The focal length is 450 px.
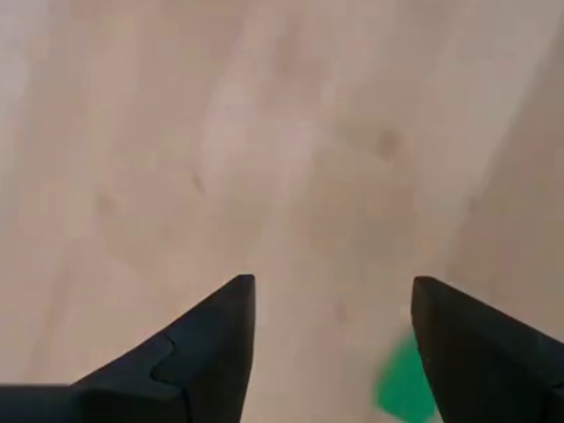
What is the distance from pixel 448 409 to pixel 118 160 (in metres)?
0.200

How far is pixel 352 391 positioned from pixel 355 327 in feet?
0.116

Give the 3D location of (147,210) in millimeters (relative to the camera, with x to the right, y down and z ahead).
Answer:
(-70, -1, 236)

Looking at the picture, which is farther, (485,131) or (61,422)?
(485,131)

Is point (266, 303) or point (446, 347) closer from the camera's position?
point (446, 347)

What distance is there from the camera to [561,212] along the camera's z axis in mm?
213

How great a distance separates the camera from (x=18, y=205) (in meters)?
0.244

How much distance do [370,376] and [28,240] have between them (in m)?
0.198

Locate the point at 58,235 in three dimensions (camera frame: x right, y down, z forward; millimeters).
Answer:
(-120, 13, 243)

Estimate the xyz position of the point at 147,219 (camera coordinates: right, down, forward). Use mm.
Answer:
(-70, 5, 237)

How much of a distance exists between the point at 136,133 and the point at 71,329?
0.375 ft

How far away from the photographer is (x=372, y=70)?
0.709 ft

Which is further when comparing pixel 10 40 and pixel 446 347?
pixel 10 40

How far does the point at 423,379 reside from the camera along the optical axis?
207mm

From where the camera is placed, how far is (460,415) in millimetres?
81

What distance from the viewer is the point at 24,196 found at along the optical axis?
243 millimetres

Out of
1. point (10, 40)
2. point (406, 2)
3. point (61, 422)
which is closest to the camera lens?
point (61, 422)

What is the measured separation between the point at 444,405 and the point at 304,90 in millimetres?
166

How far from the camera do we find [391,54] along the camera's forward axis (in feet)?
0.703

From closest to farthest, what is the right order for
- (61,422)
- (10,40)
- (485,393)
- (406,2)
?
(61,422) → (485,393) → (406,2) → (10,40)

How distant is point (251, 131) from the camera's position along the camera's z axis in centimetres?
22.6

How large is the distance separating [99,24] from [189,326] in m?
0.203

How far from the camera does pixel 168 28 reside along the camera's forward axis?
0.225m
